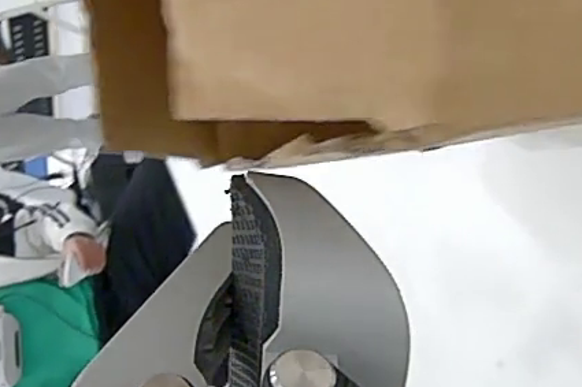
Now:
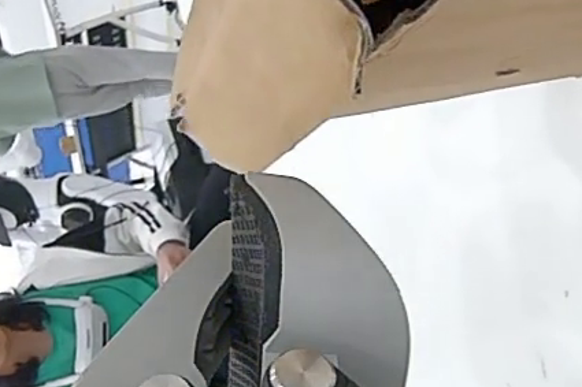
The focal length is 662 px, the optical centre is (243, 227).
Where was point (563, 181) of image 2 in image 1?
[502, 252]
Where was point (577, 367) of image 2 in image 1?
out of view
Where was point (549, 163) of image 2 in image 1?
[489, 232]
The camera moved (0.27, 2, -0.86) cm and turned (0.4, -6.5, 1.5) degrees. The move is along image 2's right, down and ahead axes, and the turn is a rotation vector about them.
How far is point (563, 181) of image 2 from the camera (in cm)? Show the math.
Same point in image 1: (502, 252)
Lens distortion: too large to triangulate
Estimated depth ≈ 18.7 cm
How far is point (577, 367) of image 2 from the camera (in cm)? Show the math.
Same point in image 1: out of view, so can't triangulate
Estimated depth ≈ 19.7 cm
